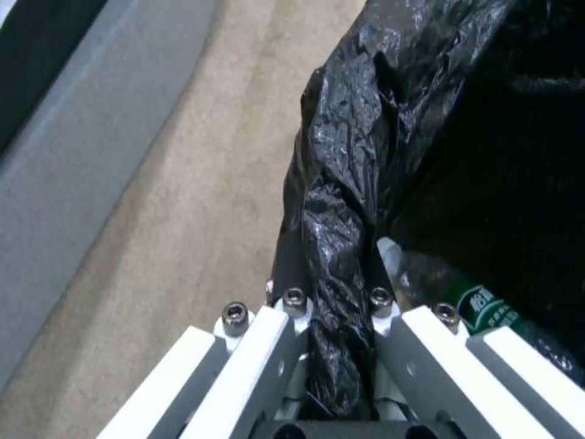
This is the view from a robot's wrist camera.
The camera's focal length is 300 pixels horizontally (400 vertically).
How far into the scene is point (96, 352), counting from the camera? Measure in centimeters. I'd estimate 42.3 centimeters.
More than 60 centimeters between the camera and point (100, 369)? No
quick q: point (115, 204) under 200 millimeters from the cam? No
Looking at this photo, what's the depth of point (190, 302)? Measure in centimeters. I'd estimate 45.2 centimeters.
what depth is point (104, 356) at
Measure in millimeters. Point (104, 356) sits about 421 millimeters away.
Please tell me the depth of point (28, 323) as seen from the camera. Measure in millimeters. 403 millimeters.
